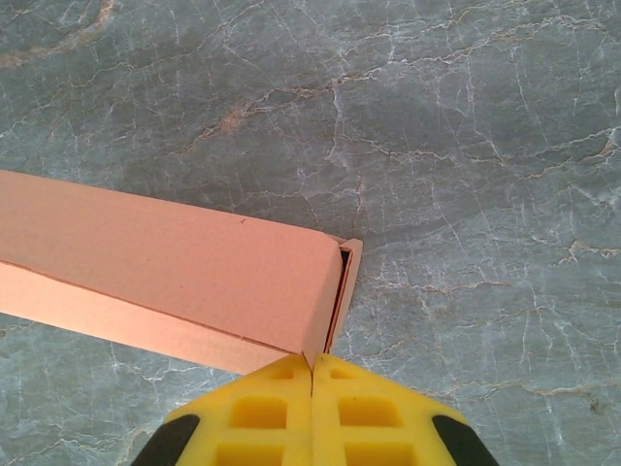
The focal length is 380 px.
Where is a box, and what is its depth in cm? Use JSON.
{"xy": [227, 291], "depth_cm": 9.3}
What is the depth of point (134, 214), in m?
0.113
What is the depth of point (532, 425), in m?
0.187
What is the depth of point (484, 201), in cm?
19.3
